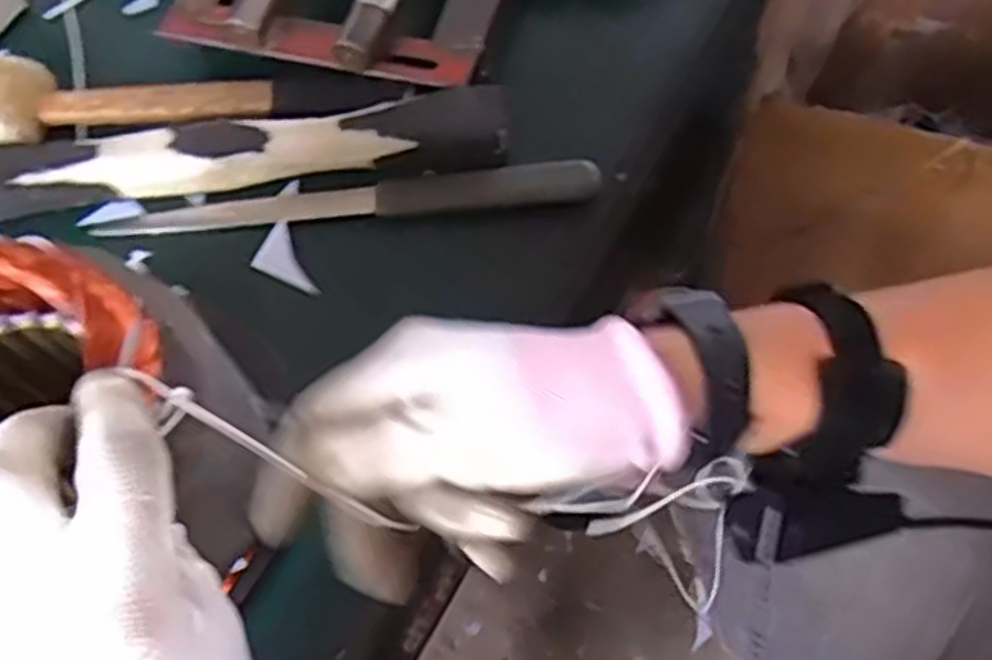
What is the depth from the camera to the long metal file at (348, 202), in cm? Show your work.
Edges: (91, 232), (603, 179)
True size across the line of sight ~ 28.4 cm
Size in the image = sqrt((603 - 91)**2 + (232 - 179)**2) = 515 px
Focal length ~ 920 px
Depth = focal length * true size / size in the image = 920 * 28.4 / 515 = 50.7 cm
